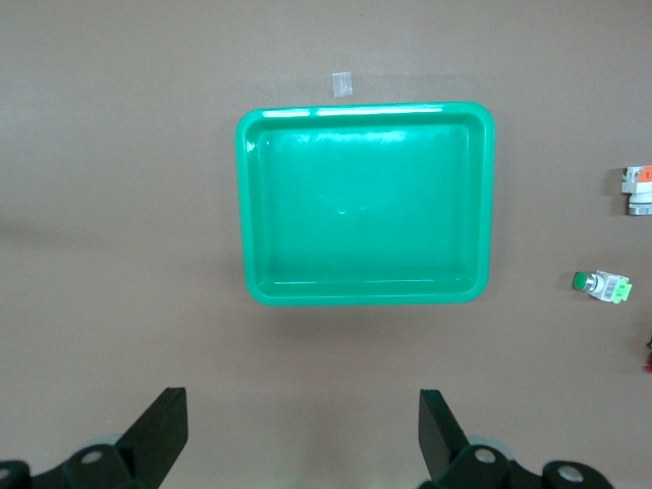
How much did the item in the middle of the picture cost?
I can't tell its price from the photo.

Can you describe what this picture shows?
An empty green tray sits on a plain beige-grey surface, with a few small objects along the right side and two black gripper fingers at the bottom edge.

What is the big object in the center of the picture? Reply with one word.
Tray

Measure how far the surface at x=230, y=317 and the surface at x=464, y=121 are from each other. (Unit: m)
0.436 m

